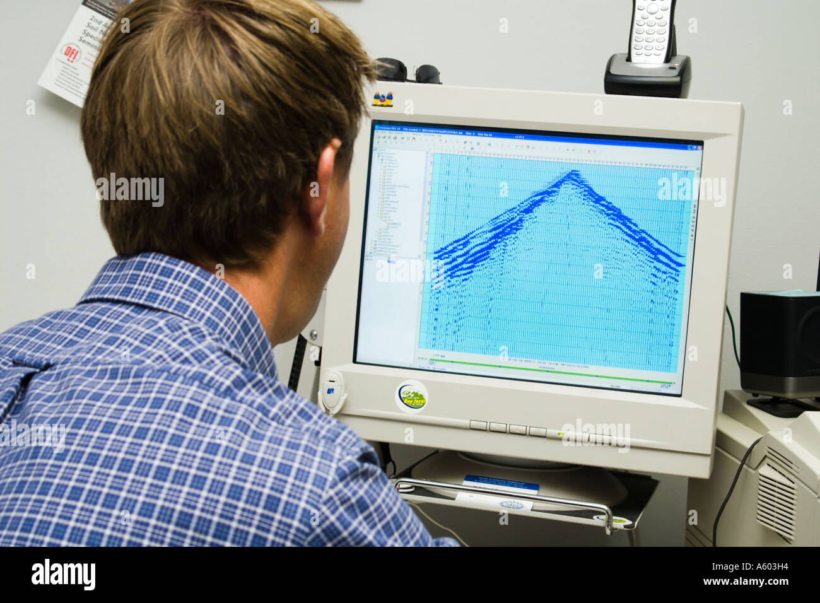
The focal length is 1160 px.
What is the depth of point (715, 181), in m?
1.25
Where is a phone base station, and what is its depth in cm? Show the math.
Location: (648, 77)
Edges: (604, 76), (691, 78)
Size in pixels = √((691 − 604)² + (78 − 76)²) = 87 px
Actual size ≈ 9.9 cm
Depth = focal length × actual size / size in pixels = 1160 × 9.9 / 87 = 132.0 cm
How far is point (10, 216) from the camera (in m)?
1.67
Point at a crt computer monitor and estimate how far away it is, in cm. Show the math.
Location: (536, 275)
Edges: (330, 286), (726, 266)
Size in pixels = √((726 − 330)² + (286 − 266)²) = 397 px
Actual size ≈ 44.0 cm
Depth = focal length × actual size / size in pixels = 1160 × 44.0 / 397 = 128.6 cm
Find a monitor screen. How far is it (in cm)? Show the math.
Location: (528, 255)
Edges: (363, 240), (691, 267)
Size in pixels = √((691 − 363)² + (267 − 240)²) = 329 px
Actual size ≈ 36.5 cm
Depth = focal length × actual size / size in pixels = 1160 × 36.5 / 329 = 128.7 cm
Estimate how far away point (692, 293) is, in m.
1.25
